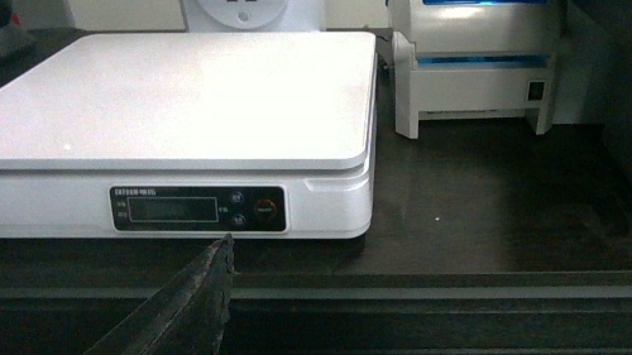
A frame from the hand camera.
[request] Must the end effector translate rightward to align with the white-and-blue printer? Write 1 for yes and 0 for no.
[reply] 1
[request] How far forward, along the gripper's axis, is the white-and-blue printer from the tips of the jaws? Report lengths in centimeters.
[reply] 41.1cm
